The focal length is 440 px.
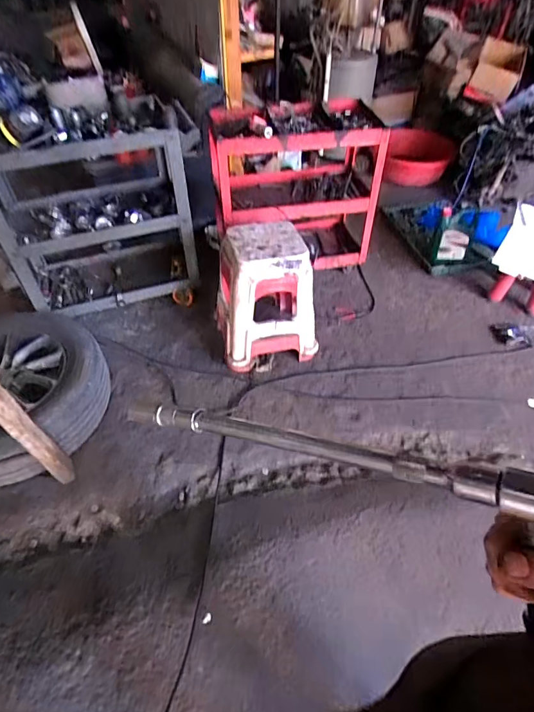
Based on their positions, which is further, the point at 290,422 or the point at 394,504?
the point at 290,422

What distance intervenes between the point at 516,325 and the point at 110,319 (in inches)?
76.02

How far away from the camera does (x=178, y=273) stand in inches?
85.43

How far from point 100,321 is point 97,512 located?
875mm

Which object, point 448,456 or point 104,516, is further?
point 448,456

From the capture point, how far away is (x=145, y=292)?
6.817 feet

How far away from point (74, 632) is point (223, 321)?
4.239 feet

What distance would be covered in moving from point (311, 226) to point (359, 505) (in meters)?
1.585

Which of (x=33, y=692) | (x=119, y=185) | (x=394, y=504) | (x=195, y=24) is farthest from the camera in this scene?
(x=195, y=24)

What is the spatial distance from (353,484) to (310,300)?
0.778 m

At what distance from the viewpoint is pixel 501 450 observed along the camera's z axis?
1.687 meters

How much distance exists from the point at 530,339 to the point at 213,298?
152.2cm

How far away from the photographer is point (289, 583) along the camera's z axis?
1.279 m

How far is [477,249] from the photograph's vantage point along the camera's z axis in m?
2.329

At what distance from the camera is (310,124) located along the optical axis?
183.2 cm

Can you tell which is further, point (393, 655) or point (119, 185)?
point (119, 185)

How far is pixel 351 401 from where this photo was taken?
6.083ft

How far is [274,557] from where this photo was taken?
1.332 meters

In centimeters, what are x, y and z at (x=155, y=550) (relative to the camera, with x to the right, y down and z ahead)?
(-36.5, 63.3, 142.7)

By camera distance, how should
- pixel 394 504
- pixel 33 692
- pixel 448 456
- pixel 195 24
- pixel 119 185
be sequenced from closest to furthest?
pixel 33 692
pixel 394 504
pixel 448 456
pixel 119 185
pixel 195 24

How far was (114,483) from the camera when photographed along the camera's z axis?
158.7cm

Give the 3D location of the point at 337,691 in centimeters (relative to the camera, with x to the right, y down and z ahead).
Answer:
(18.3, 87.4, 113.9)

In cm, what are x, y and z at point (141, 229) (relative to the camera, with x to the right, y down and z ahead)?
(-53.1, -53.4, 184.4)
